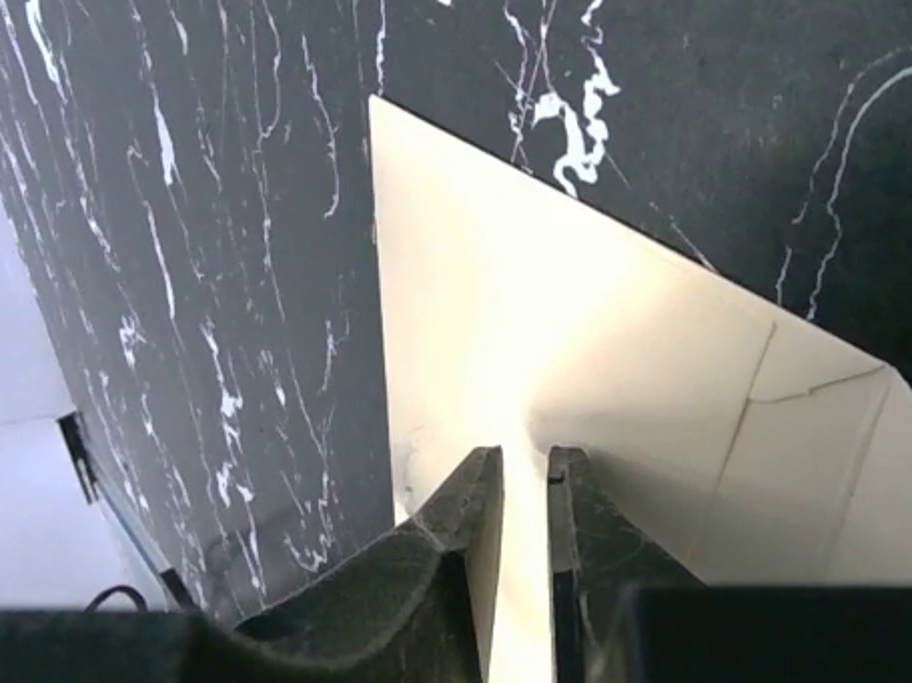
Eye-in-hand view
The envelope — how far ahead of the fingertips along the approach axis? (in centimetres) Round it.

1

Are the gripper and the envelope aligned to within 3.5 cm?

Yes

